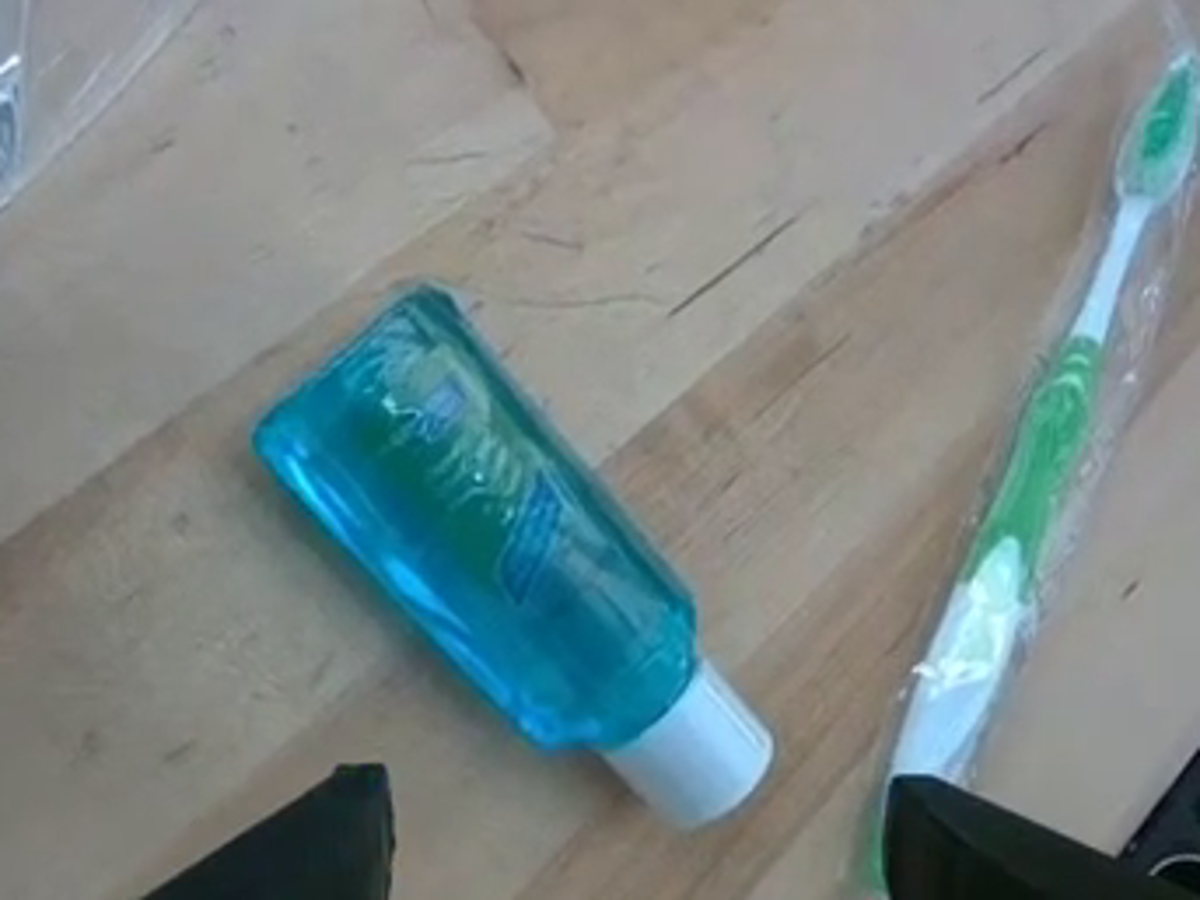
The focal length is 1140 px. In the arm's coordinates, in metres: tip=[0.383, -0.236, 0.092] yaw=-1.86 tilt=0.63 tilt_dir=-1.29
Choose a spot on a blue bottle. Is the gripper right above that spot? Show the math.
Blue bottle: pixel (502, 562)
Spot straight below the gripper: (359, 739)
Gap right in the image ≈ 0.013 m
Gap up in the image ≈ 0.026 m
Image right, in the arm's axes = (cos(yaw), sin(yaw)) = (cos(-1.86), sin(-1.86)) = (-0.285, -0.958)
Image up, in the arm's axes = (-sin(yaw), cos(yaw)) = (0.958, -0.285)
Move = gap right · image right + gap up · image up = 0.013 · (-0.285, -0.958) + 0.026 · (0.958, -0.285) = (0.021, -0.020) m
Target = tip + move = (0.383, -0.236) + (0.021, -0.020) = (0.404, -0.256) m
Length of the move = √(0.021² + (-0.020)²) = 0.029 m
Lined up (within 0.02 m)? 0.029 ≥ 0.02, so no
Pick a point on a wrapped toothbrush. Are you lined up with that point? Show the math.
Wrapped toothbrush: pixel (1026, 544)
Spot straight below the gripper: (359, 739)
Gap right in the image ≈ 0.127 m
Gap up in the image ≈ 0.030 m
Image right, in the arm's axes = (cos(yaw), sin(yaw)) = (cos(-1.86), sin(-1.86)) = (-0.285, -0.958)
Image up, in the arm's axes = (-sin(yaw), cos(yaw)) = (0.958, -0.285)
Move = gap right · image right + gap up · image up = 0.127 · (-0.285, -0.958) + 0.030 · (0.958, -0.285) = (-0.007, -0.130) m
Target = tip + move = (0.383, -0.236) + (-0.007, -0.130) = (0.376, -0.366) m
Length of the move = √((-0.007)² + (-0.130)²) = 0.130 m
Lined up (within 0.02 m)? 0.130 ≥ 0.02, so no
